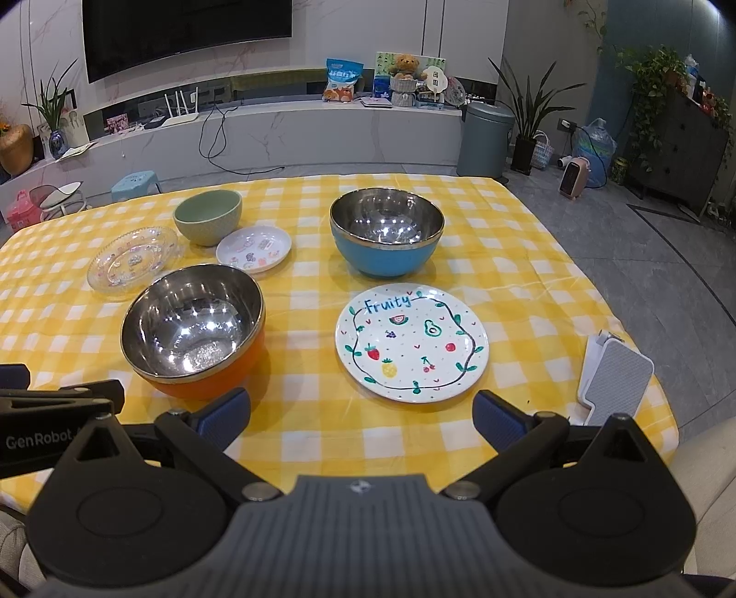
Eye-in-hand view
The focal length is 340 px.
Determine whether the surface at x=553, y=483 or the surface at x=380, y=31 is closer to the camera. -> the surface at x=553, y=483
Determine whether the surface at x=522, y=481 or the surface at x=491, y=409 is closer to the camera. -> the surface at x=522, y=481
Determine whether the surface at x=360, y=365 or the surface at x=581, y=222 is closer to the camera. -> the surface at x=360, y=365
Next, the distance between the surface at x=553, y=483 and the surface at x=491, y=409. Give it in m. -> about 0.063 m
How far from the camera would you say the surface at x=336, y=34 is in m? -> about 1.376 m
The surface at x=360, y=365 from the surface at x=522, y=481, distance in m? -> about 0.246 m
